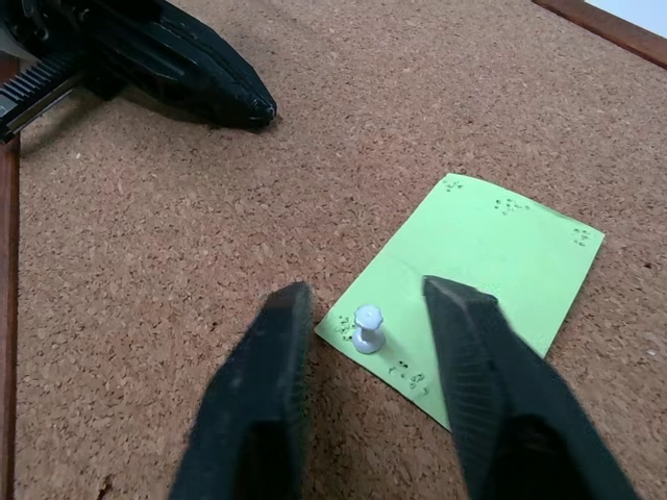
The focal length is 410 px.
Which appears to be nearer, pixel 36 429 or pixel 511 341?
pixel 511 341

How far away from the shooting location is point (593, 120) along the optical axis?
0.512ft

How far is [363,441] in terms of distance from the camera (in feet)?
0.302

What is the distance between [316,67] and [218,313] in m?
0.127

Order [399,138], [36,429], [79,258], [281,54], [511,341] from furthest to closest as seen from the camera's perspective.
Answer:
[281,54]
[399,138]
[79,258]
[36,429]
[511,341]

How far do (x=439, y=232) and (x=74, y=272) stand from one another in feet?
0.364

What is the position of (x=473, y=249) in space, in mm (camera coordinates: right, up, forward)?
(43, 0, 121)

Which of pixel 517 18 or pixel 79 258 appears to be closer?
pixel 79 258

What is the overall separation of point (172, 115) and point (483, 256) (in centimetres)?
13.2

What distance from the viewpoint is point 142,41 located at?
0.478 ft

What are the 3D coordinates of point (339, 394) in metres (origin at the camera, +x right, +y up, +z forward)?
(0.003, -0.035, 0.098)

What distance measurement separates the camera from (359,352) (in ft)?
0.340

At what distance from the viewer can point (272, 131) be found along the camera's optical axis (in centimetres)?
15.8

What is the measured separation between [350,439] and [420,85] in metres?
0.143

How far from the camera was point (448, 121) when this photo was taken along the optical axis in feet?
0.519

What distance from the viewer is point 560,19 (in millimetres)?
209

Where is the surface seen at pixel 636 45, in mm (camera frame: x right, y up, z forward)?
(150, 100, 196)

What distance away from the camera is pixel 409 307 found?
0.111m

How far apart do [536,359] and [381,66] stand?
154 mm

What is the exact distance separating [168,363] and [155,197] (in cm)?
6.1

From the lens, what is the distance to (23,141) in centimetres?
16.2

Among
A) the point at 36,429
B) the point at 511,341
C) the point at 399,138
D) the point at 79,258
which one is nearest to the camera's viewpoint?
the point at 511,341

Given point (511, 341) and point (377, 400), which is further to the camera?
point (377, 400)
